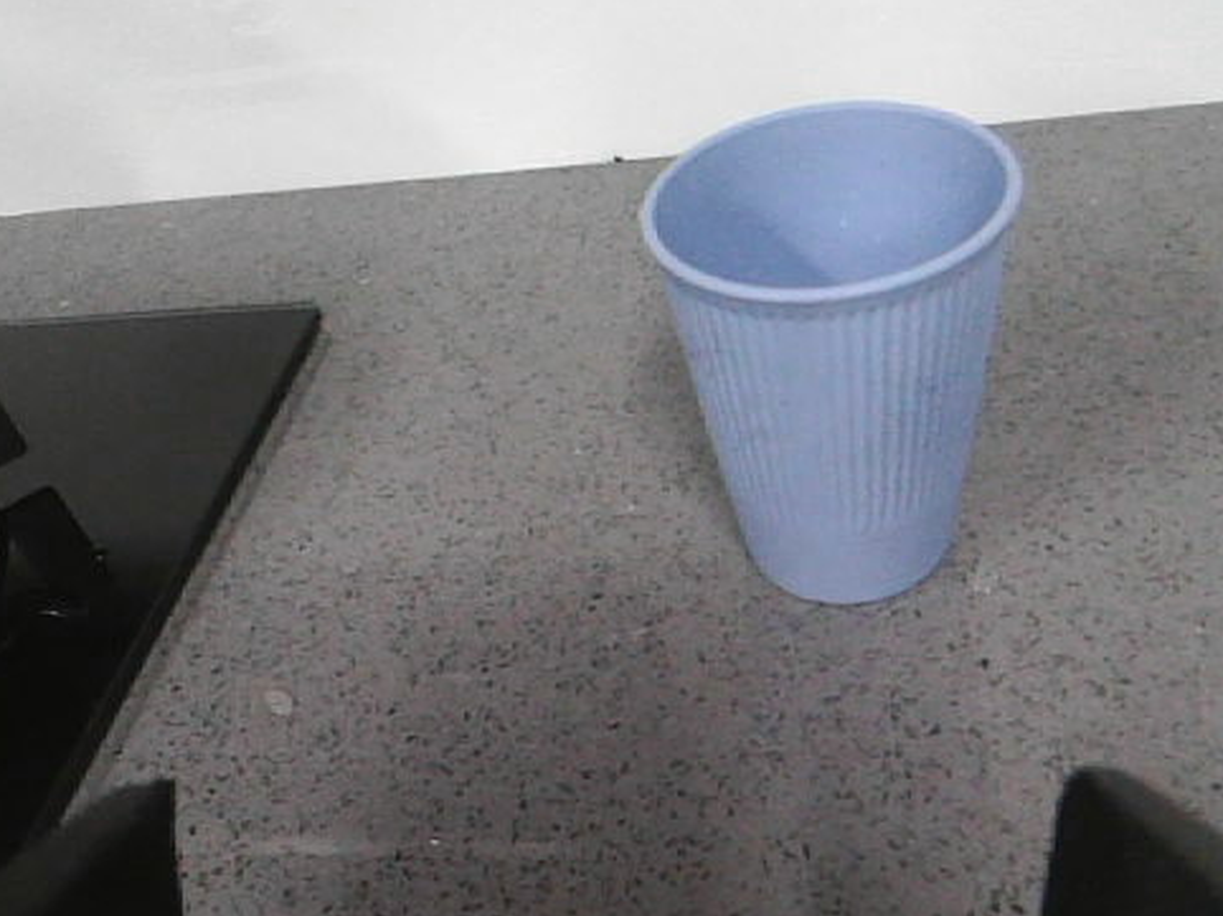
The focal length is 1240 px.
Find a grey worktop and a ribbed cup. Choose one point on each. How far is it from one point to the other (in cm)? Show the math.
Grey worktop: pixel (567, 787), depth ≈ 30.1 cm
Ribbed cup: pixel (833, 356), depth ≈ 25.3 cm
Gap in the image plane ≈ 11.3 cm
Depth gap = 30.1 - 25.3 = 4.8 cm
Total distance = sqrt(gap in the image plane^2 + depth gap^2) = sqrt(11.3^2 + 4.8^2) = 12.3 cm
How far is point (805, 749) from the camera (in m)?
0.297
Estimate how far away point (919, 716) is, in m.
0.298
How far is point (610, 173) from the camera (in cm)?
51.7
